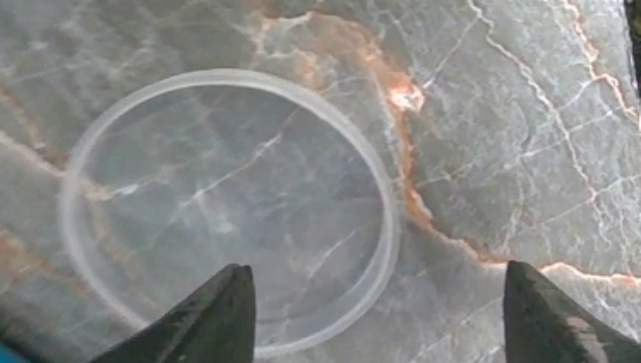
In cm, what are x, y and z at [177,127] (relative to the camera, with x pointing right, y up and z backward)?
(-2.7, 1.0, -14.7)

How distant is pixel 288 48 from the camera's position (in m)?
0.138

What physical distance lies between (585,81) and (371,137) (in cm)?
4.2

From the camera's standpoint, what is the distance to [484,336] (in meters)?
0.169

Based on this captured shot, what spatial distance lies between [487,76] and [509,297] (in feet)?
0.136

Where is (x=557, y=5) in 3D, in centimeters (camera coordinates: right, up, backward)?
(4.3, 3.2, -13.0)

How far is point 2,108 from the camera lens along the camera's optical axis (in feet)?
0.483

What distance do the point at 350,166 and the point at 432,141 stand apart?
0.057 feet

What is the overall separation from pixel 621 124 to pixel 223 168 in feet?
0.260

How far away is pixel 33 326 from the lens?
17.4cm

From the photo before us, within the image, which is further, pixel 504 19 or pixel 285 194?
pixel 285 194

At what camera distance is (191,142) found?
0.487ft

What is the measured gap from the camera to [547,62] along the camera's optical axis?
135 mm

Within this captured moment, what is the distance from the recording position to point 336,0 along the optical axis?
13.3 centimetres

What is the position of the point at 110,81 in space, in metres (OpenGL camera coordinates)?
(-0.039, 0.019, -0.143)

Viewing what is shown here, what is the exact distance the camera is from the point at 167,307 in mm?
169

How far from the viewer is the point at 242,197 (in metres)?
0.154

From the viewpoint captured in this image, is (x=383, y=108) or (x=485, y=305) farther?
(x=485, y=305)

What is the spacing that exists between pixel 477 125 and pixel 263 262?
0.180ft

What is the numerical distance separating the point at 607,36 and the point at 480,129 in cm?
2.9

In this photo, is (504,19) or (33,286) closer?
(504,19)
